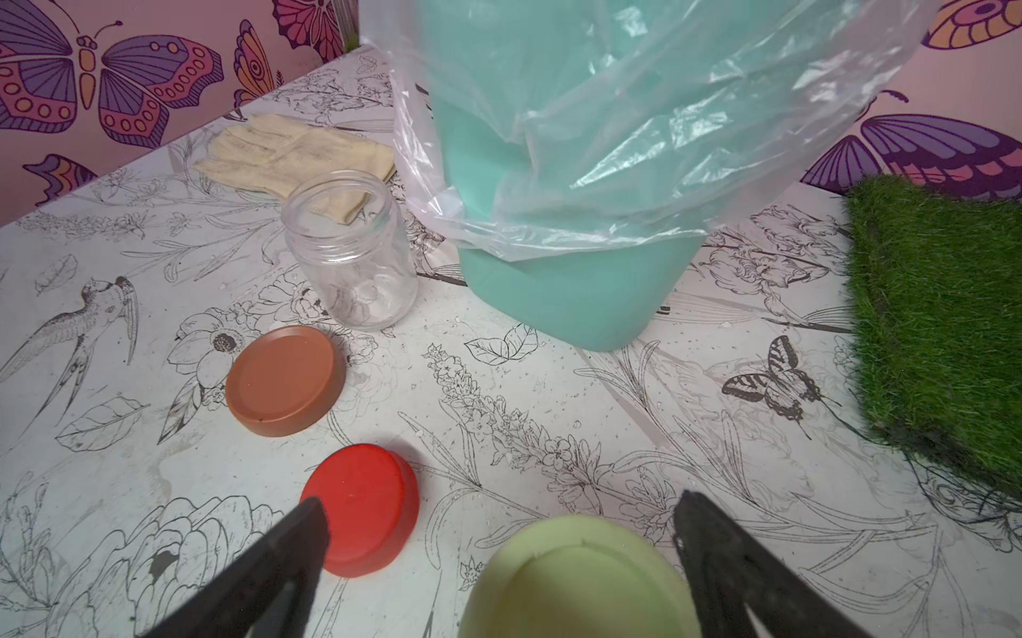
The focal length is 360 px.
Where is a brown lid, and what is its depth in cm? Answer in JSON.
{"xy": [285, 381], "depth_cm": 27.6}
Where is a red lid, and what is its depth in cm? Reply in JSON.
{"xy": [363, 508], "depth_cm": 21.9}
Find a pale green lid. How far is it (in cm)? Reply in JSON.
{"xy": [575, 580], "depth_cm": 11.8}
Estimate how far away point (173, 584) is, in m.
0.22
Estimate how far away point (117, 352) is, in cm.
30.9
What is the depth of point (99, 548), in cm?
23.1
